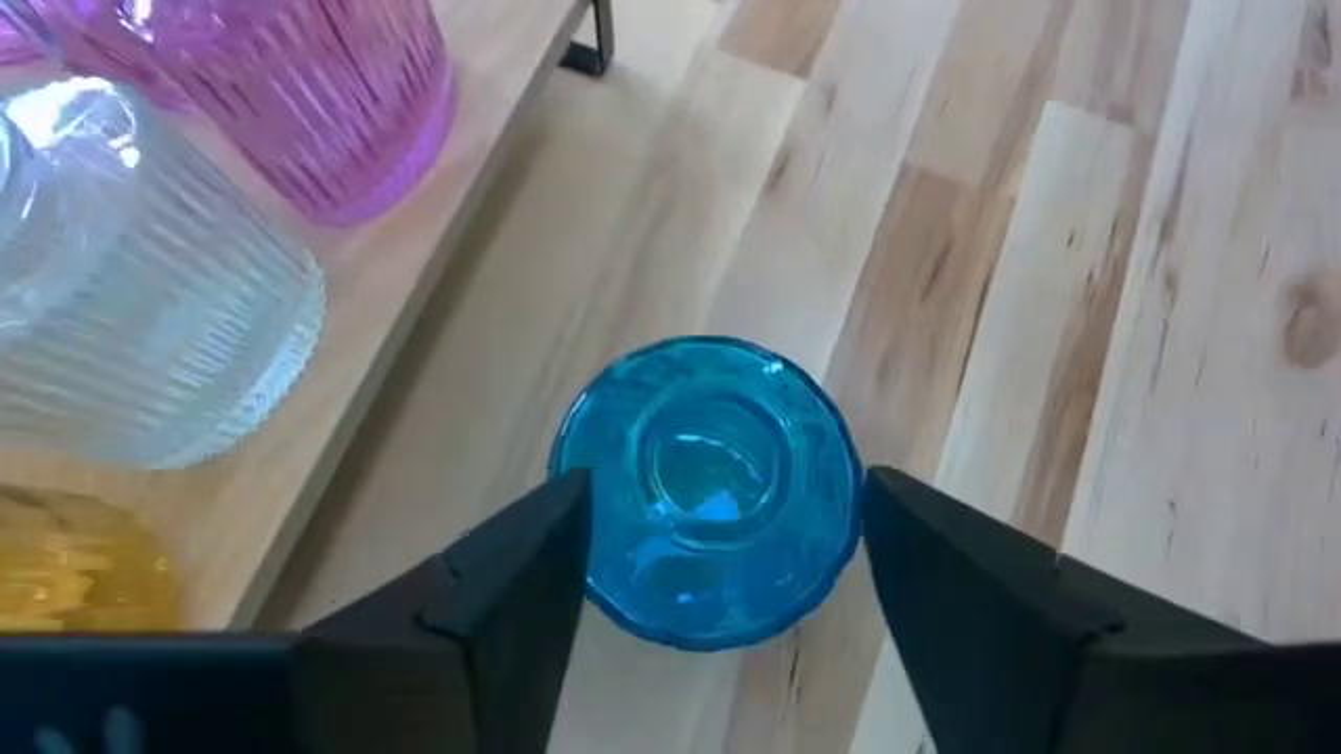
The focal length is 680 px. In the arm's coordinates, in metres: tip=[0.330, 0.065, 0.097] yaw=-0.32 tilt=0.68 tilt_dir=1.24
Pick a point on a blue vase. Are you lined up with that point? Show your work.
Blue vase: pixel (709, 493)
Where the gripper would land if lowered vertically: (735, 505)
Offset right in the picture ≈ -0.004 m
Offset up in the picture ≈ 0.002 m
Picture right, in the arm's axes = (cos(yaw), sin(yaw)) = (cos(-0.32), sin(-0.32)) = (0.949, -0.315)
Picture up, in the arm's axes = (-sin(yaw), cos(yaw)) = (0.315, 0.949)
Move = offset right × picture right + offset up × picture up = -0.004 × (0.949, -0.315) + 0.002 × (0.315, 0.949) = (-0.003, 0.003) m
New position = tip + move = (0.330, 0.065) + (-0.003, 0.003) = (0.327, 0.068) m
Length of the move = √((-0.003)² + 0.003²) = 0.004 m
Lined up (within 0.02 m)? 0.004 < 0.02, so yes
